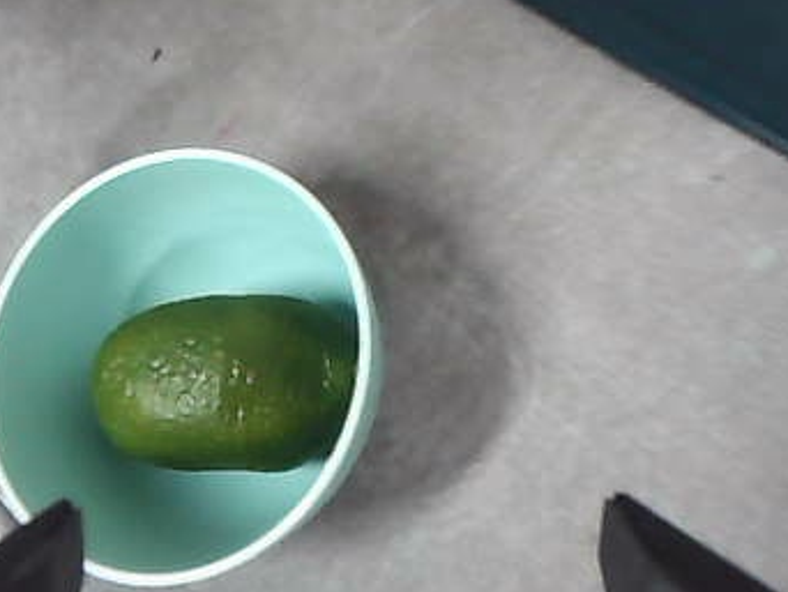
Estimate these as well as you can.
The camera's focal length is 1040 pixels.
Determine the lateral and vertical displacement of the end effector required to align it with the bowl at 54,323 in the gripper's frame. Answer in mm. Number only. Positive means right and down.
(-88, 55)
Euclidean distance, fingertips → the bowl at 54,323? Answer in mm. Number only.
216
